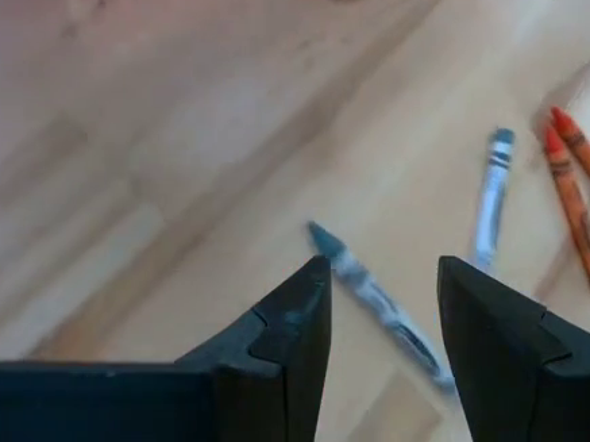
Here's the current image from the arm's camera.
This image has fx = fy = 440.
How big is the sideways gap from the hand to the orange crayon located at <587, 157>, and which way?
Something like 11.1 cm right.
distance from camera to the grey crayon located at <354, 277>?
15.5 cm from the camera.
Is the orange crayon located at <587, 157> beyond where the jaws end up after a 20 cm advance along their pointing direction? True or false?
False
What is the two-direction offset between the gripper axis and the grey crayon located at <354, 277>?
You'd move 0.9 cm left and 2.3 cm down.
